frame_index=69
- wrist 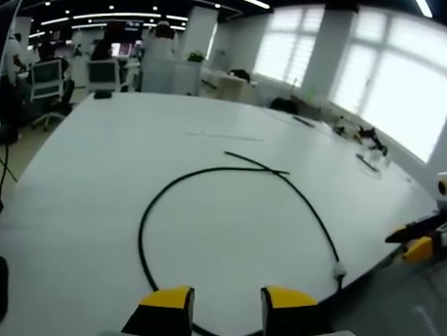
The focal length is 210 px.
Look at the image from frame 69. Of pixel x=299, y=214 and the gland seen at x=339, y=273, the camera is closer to the gland seen at x=339, y=273.
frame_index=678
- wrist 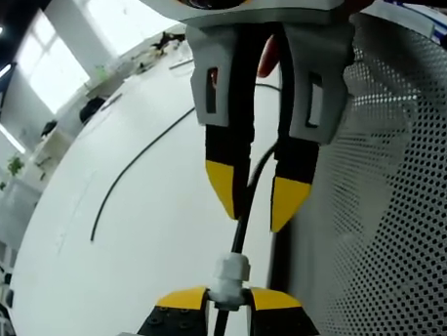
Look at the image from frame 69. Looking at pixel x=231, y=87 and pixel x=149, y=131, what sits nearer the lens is pixel x=149, y=131.
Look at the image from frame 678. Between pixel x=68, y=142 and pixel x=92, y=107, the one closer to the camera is pixel x=92, y=107.
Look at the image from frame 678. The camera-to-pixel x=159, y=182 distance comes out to 16 in.
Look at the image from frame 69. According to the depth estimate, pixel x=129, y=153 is 18 in from the camera.
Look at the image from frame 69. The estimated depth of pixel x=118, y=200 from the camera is 13 in.
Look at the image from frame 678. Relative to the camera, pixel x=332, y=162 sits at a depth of 11 in.
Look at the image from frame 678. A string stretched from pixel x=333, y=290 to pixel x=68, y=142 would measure 149 in.
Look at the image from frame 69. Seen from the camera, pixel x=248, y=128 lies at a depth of 33 in.
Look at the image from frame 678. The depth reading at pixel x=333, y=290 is 7 in.
